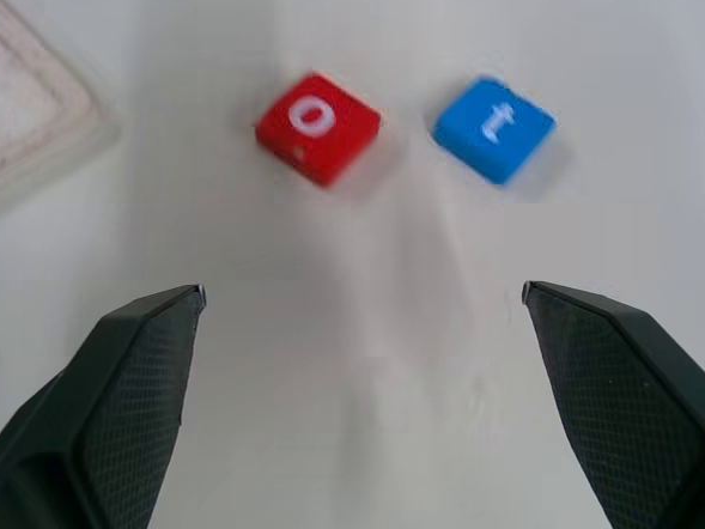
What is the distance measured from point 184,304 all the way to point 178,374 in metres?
0.014

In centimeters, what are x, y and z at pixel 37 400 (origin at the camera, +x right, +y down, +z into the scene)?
(-4.1, 1.8, 6.1)

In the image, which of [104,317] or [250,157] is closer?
[104,317]

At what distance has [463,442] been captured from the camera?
127mm

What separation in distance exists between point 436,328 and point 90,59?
0.516 ft

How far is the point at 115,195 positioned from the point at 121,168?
0.41 inches

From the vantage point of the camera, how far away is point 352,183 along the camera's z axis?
0.157 m

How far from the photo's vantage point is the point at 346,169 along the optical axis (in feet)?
0.511

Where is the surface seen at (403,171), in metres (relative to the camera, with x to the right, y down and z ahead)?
(0.017, -0.031, 0.160)

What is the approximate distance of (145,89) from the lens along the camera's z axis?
0.167m

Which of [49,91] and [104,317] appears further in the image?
[49,91]

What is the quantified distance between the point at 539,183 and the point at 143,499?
145 mm

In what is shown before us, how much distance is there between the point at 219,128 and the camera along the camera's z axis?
0.163 meters

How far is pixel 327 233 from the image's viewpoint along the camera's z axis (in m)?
0.150

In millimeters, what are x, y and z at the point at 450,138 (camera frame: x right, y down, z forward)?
(33, -42, 159)

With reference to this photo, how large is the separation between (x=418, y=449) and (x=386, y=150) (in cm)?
9.6

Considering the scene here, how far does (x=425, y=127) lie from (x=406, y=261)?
52mm

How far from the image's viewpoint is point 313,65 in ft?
0.580

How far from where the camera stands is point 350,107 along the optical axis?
0.510ft

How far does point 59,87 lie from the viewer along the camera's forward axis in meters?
0.164

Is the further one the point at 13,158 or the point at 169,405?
the point at 13,158
